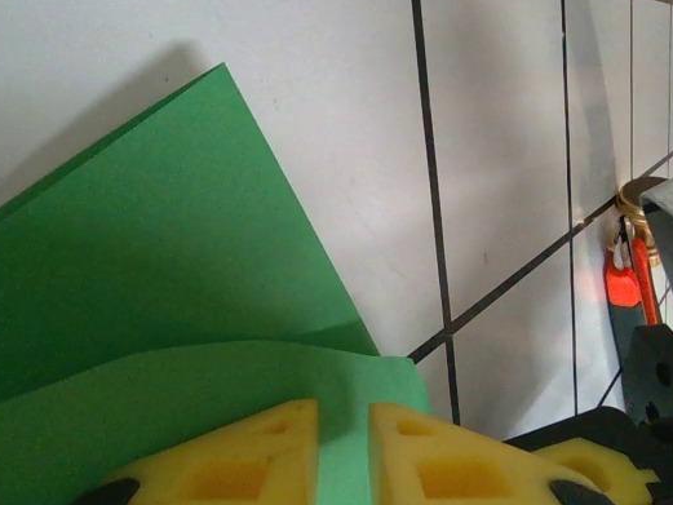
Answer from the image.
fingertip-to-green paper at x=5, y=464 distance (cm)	5.5
